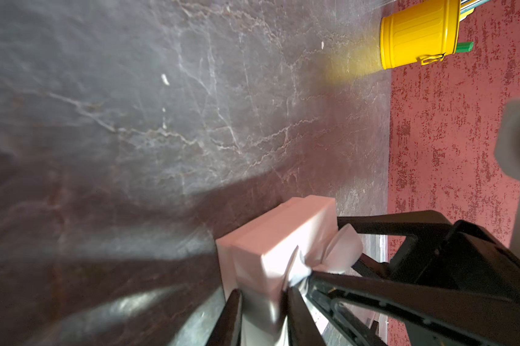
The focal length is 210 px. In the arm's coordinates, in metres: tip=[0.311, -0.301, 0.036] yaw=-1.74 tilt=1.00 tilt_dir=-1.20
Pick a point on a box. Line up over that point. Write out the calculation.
Box: pixel (278, 233)
Spot straight below the gripper: (265, 298)
Offset right in the image ≈ 0.005 m
Offset up in the image ≈ 0.027 m
Image right, in the arm's axes = (cos(yaw), sin(yaw)) = (cos(-1.74), sin(-1.74)) = (-0.168, -0.986)
Image up, in the arm's axes = (-sin(yaw), cos(yaw)) = (0.986, -0.168)
Move = offset right × image right + offset up × image up = 0.005 × (-0.168, -0.986) + 0.027 × (0.986, -0.168) = (0.026, -0.009) m
Target = tip + move = (0.311, -0.301) + (0.026, -0.009) = (0.337, -0.310) m
Length of the move = √(0.026² + (-0.009)²) = 0.028 m
Lined up already (within 0.02 m)? 0.028 ≥ 0.02, so no
